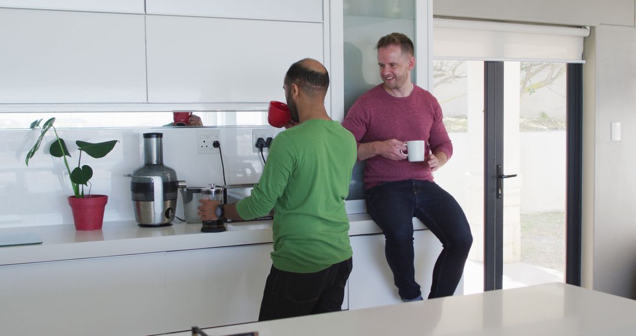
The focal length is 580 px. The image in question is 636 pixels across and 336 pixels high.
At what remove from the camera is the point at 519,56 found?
371 centimetres

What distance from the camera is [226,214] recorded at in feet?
6.67

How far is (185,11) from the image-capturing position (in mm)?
2586

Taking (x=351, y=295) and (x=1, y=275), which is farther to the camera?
(x=351, y=295)

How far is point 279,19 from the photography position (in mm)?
2717

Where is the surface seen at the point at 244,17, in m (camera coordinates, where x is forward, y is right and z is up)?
(2.66, -0.34, 0.69)

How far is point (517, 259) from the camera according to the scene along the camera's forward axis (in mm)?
3998

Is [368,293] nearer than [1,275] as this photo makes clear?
No

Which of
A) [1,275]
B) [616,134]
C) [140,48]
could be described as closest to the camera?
[1,275]

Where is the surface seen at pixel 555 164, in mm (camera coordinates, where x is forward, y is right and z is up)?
(4055, 1663, 27)

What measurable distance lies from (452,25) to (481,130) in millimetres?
735

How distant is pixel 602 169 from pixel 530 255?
0.76m

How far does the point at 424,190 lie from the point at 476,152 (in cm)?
129

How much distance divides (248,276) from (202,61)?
99 cm

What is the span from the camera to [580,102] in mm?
3975

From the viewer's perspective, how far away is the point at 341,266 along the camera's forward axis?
6.24 feet

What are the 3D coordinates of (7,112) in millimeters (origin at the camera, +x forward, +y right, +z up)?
(2408, -1294, 232)

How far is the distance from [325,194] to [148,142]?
3.85 feet

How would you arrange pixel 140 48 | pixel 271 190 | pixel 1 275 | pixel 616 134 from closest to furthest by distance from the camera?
pixel 271 190 < pixel 1 275 < pixel 140 48 < pixel 616 134

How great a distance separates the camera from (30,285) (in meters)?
2.19

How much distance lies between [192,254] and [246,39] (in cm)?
102

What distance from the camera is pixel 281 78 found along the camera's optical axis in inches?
108

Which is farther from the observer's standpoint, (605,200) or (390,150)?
(605,200)
